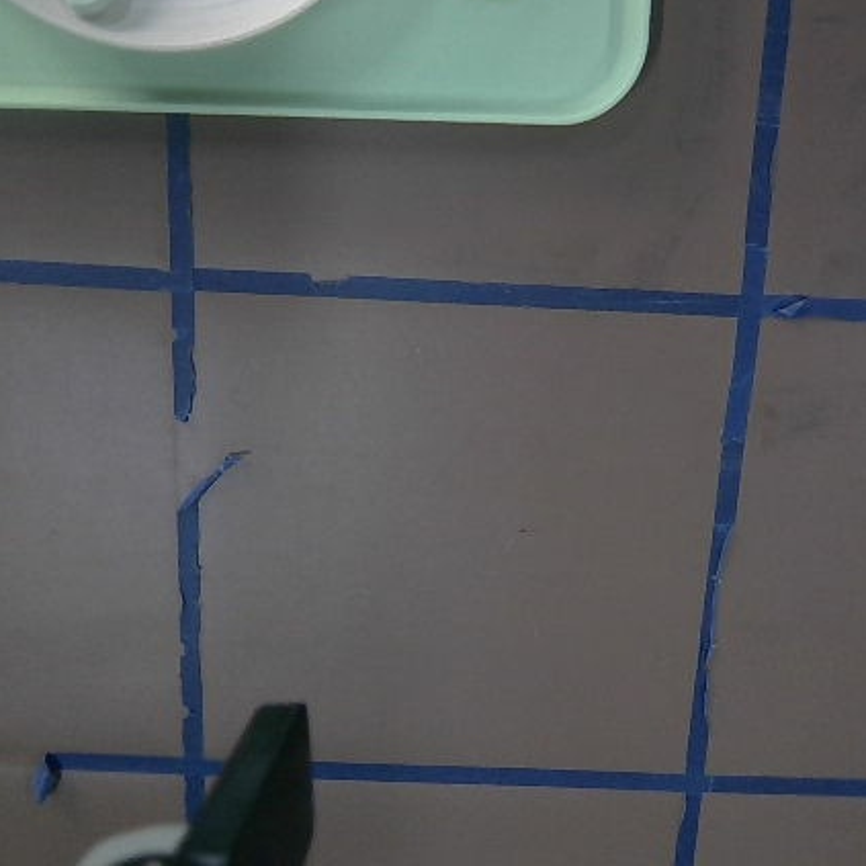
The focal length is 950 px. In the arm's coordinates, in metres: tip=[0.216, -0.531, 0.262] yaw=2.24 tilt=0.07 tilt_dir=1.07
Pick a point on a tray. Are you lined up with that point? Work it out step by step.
Tray: at (410, 41)
Going straight down, the gripper lands at: (537, 409)
Offset right in the image ≈ -0.048 m
Offset up in the image ≈ 0.154 m
Image right, in the arm's axes = (cos(yaw), sin(yaw)) = (cos(2.24), sin(2.24)) = (-0.620, 0.784)
Image up, in the arm's axes = (-sin(yaw), cos(yaw)) = (-0.784, -0.620)
Move = offset right × image right + offset up × image up = -0.048 × (-0.620, 0.784) + 0.154 × (-0.784, -0.620) = (-0.091, -0.133) m
New position = tip + move = (0.216, -0.531) + (-0.091, -0.133) = (0.125, -0.664) m
Length of the move = √((-0.091)² + (-0.133)²) = 0.161 m
Lined up (within 0.02 m)? 0.161 ≥ 0.02, so no
